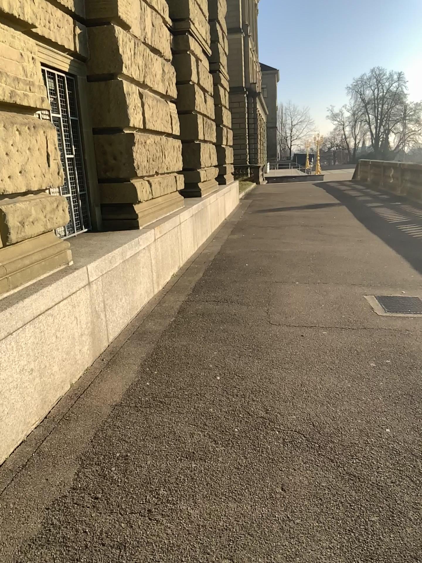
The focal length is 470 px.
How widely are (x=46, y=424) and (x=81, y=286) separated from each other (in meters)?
0.95

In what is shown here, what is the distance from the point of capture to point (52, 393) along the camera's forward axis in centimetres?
283

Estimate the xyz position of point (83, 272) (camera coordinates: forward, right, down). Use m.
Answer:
(3.20, -0.87, -0.02)

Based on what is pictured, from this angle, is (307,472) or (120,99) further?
(120,99)

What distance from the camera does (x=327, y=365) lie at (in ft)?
10.9

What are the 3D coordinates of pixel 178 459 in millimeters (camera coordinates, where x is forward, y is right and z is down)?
(2336, -160, 922)

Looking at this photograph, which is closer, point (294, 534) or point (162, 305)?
point (294, 534)

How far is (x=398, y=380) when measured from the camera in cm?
307

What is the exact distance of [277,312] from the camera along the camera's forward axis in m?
4.41

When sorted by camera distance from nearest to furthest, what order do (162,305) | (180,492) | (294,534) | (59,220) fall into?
(294,534), (180,492), (59,220), (162,305)

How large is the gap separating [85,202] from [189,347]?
2.11 metres

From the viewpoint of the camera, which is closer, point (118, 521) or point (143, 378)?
point (118, 521)

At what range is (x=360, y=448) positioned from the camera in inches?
94.3

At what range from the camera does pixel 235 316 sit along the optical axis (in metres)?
4.32

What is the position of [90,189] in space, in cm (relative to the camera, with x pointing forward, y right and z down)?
(489, -126, -90)

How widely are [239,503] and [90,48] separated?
4.40 meters

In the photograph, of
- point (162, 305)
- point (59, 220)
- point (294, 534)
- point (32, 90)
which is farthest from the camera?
point (162, 305)

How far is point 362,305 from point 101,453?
3.01 meters

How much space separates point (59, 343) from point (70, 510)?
44.0 inches

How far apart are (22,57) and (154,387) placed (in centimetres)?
218

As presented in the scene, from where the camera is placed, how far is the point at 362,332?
389 centimetres

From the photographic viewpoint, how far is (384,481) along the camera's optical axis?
2.15m

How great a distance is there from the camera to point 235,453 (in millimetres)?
2385
